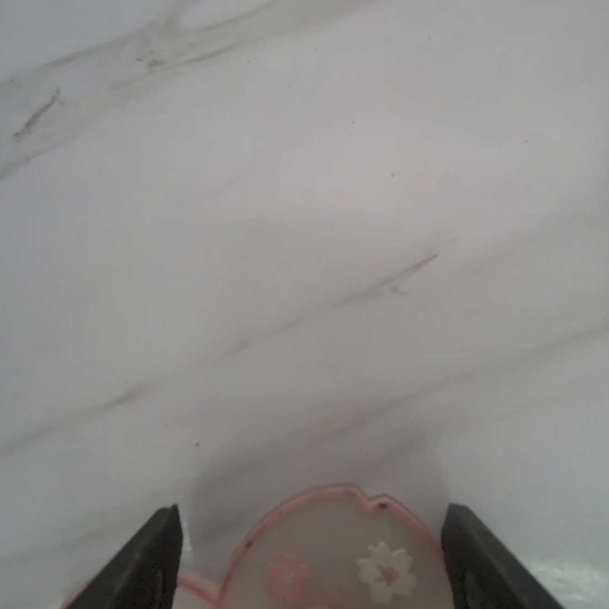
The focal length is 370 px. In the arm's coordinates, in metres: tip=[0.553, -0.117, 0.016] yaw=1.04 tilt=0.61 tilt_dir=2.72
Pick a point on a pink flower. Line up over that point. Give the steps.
Pink flower: at (290, 572)
Where the gripper would land: (314, 522)
Gap right in the image ≈ -0.007 m
Gap up in the image ≈ -0.012 m
Image right, in the arm's axes = (cos(yaw), sin(yaw)) = (cos(1.04), sin(1.04)) = (0.506, 0.862)
Image up, in the arm's axes = (-sin(yaw), cos(yaw)) = (-0.862, 0.506)
Move = gap right · image right + gap up · image up = -0.007 · (0.506, 0.862) + (-0.012) · (-0.862, 0.506) = (0.007, -0.012) m
Target = tip + move = (0.553, -0.117) + (0.007, -0.012) = (0.560, -0.129) m
Distance to move = √(0.007² + (-0.012)²) = 0.014 m
Lined up before moving (within 0.02 m)? 0.014 < 0.02, so yes
